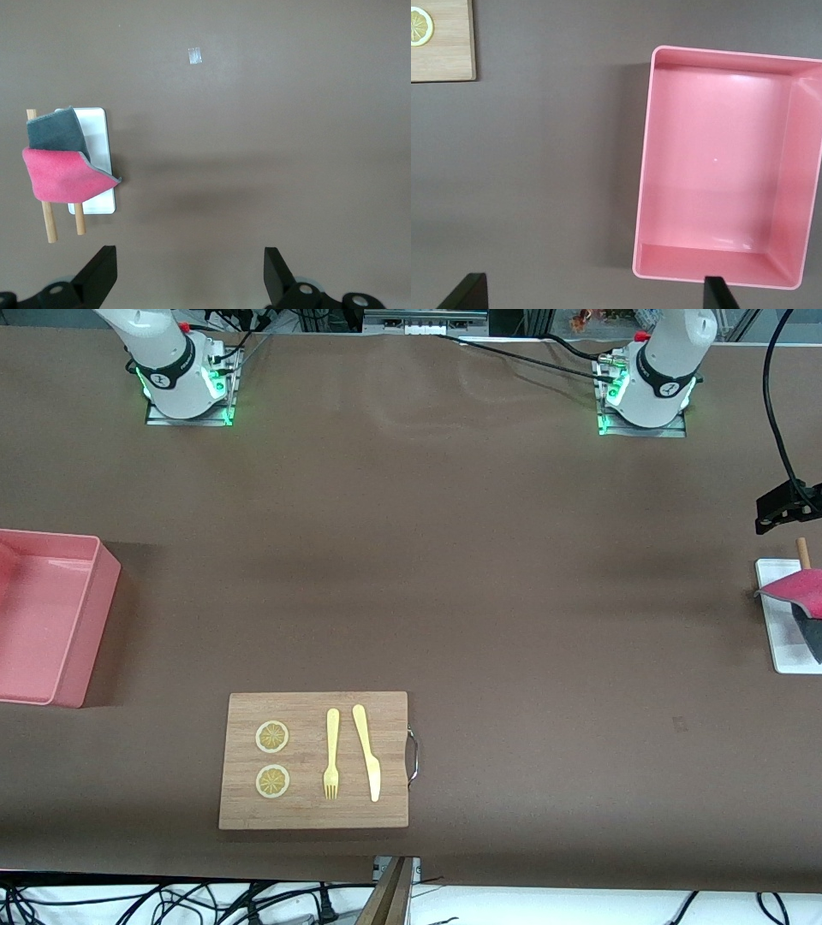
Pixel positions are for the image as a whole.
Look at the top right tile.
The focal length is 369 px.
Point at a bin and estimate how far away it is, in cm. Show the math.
Position in the image: (812, 175)
Opposite edges: (641, 160), (818, 177)
Apparent size = √((818 − 641)² + (177 − 160)²) = 178 px
Real size ≈ 25.6 cm
Distance from the camera = focal length × real size / apparent size = 369 × 25.6 / 178 = 53.1 cm
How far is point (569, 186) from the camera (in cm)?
60.7
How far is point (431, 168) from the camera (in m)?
0.605
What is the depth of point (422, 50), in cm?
56.7
